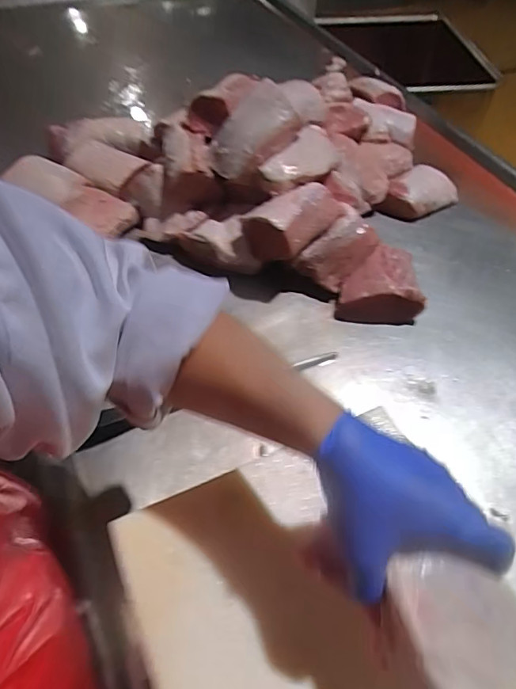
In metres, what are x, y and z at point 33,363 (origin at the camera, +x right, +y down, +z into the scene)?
(-0.122, 0.010, 0.254)

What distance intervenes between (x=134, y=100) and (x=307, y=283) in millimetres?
842

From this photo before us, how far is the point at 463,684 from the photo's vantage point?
0.288 metres

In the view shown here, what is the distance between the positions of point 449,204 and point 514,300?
0.302m

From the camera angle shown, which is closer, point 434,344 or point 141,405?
point 141,405

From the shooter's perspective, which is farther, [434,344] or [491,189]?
[491,189]

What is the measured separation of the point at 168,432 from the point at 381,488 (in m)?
0.419

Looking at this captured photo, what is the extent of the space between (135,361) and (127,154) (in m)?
0.770

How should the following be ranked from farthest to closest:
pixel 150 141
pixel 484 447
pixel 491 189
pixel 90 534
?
pixel 491 189 → pixel 150 141 → pixel 484 447 → pixel 90 534

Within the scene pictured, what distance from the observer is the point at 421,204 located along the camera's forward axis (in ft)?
3.406

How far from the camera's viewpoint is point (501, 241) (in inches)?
42.09

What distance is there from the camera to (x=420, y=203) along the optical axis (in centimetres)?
103.7

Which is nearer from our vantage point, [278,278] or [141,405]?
[141,405]

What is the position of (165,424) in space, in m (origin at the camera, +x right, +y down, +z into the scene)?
(-0.135, 0.115, 0.674)

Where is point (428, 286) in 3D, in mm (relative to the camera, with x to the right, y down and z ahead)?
(335, -114, 914)

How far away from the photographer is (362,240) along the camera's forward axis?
2.769ft

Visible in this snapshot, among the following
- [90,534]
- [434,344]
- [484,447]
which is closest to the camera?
[90,534]

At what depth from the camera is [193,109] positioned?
86.2cm

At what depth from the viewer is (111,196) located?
0.931m

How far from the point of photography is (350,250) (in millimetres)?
840

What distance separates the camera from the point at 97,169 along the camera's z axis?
0.939 metres

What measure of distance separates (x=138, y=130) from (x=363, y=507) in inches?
38.52

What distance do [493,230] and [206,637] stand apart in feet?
3.469
